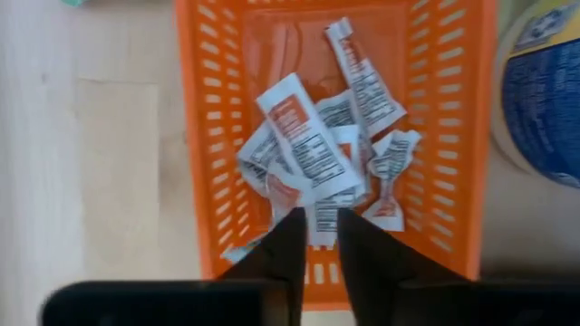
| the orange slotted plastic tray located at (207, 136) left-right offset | 4.5 cm left. |
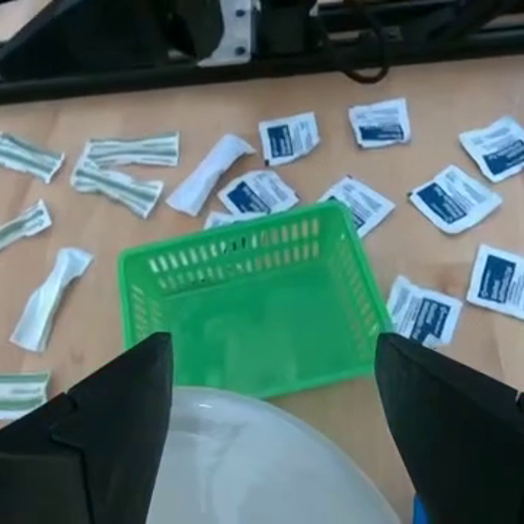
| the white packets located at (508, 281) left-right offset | 17.8 cm right. |
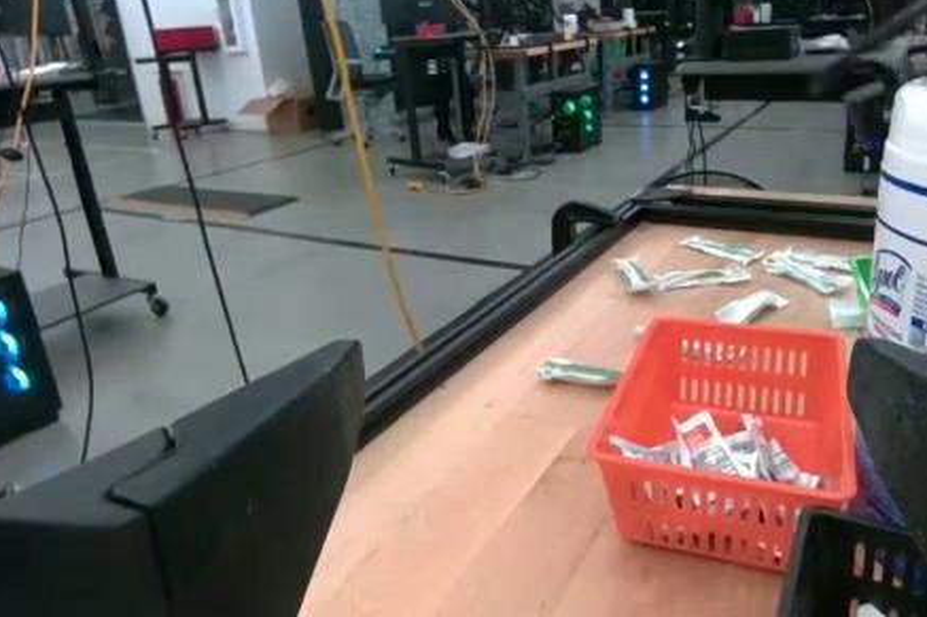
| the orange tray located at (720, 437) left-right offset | 8.4 cm right. |
